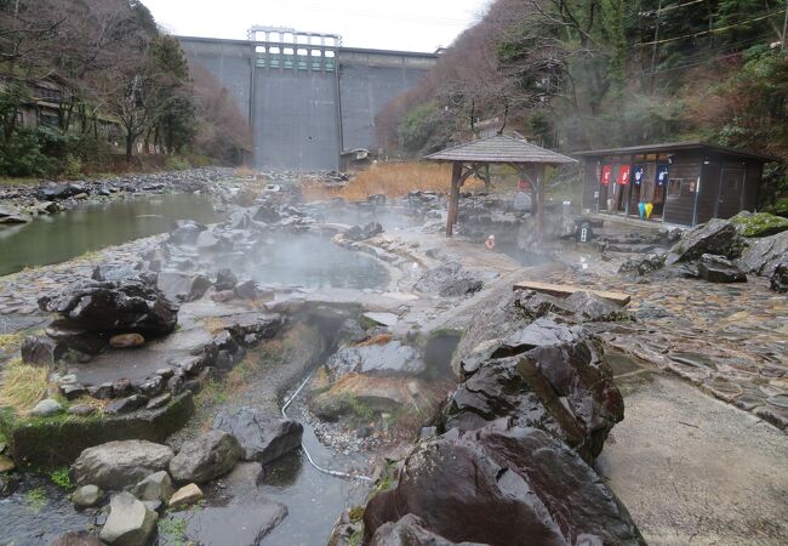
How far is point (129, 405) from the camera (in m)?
4.660
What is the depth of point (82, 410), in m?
4.510
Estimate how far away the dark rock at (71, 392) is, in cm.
471.9
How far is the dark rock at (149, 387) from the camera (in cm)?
489.5
